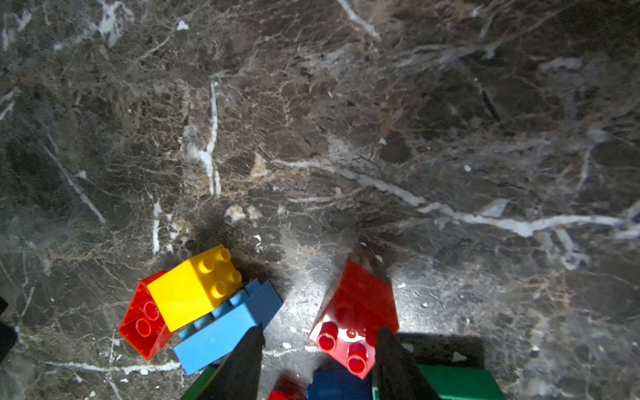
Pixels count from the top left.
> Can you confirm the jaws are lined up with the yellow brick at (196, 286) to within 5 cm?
no
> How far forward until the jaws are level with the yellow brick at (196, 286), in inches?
~1.4 in
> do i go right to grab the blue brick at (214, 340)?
no
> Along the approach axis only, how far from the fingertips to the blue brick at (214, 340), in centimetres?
~2.3 cm
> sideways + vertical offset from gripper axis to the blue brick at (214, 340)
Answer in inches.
left: 2.4 in, then down: 1.5 in
